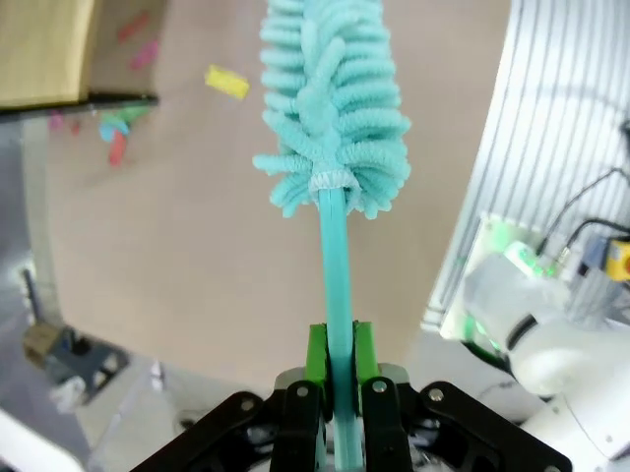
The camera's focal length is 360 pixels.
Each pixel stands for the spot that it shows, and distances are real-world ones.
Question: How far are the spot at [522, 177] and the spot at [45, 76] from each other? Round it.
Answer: 67 cm.

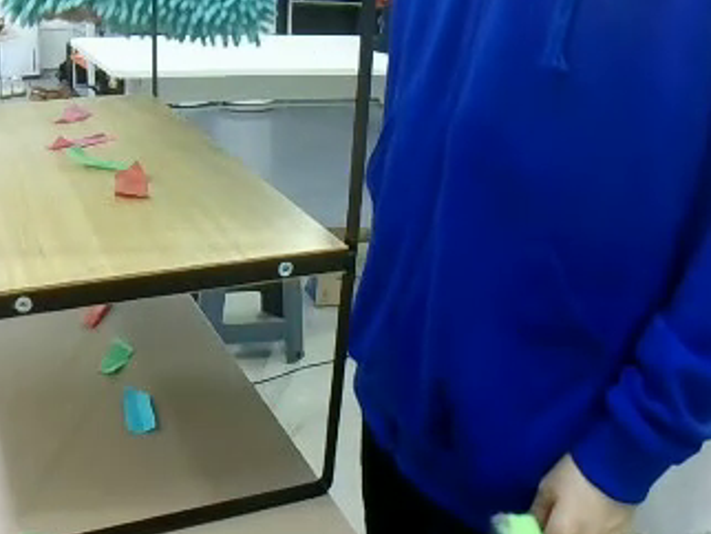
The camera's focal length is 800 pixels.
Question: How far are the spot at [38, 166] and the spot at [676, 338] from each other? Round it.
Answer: 41 cm.

